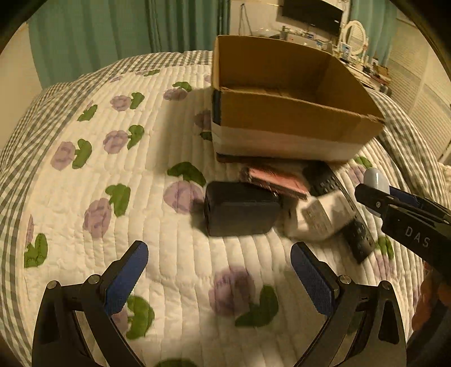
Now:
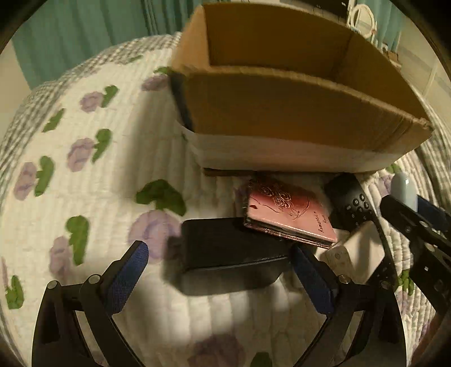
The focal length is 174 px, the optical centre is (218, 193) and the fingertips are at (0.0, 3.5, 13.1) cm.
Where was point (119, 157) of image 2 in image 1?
[151, 145]
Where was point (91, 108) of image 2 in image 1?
[121, 108]
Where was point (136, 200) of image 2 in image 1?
[167, 174]
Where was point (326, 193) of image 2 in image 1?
[305, 177]
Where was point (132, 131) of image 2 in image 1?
[160, 128]
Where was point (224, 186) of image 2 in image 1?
[231, 168]
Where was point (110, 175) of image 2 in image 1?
[144, 157]
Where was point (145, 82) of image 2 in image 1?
[167, 92]
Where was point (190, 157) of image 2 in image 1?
[207, 148]
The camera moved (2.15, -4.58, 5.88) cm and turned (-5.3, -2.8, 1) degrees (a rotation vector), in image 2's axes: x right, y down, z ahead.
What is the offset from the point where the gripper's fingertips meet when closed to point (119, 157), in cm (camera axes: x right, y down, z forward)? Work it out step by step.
In image 1: (151, 145)
Lens distortion: too large to triangulate
Estimated depth ~ 15.5 cm
Right of the camera ~ -10.2 cm
Down from the camera ~ -3.7 cm
From the fingertips = (right, down, depth) - fingertips = (-10.2, -3.7, 15.5) - (0.0, 3.5, 13.1) = (-10.2, -7.2, 2.4) cm
Between the fingers? no
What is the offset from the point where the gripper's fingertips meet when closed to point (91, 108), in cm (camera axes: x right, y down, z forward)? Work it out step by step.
In image 1: (121, 108)
Lens distortion: too large to triangulate
Estimated depth ~ 17.5 cm
Right of the camera ~ -18.0 cm
Down from the camera ~ -12.0 cm
From the fingertips = (right, down, depth) - fingertips = (-18.0, -12.0, 17.5) - (0.0, 3.5, 13.1) = (-18.0, -15.5, 4.4) cm
Between the fingers? no
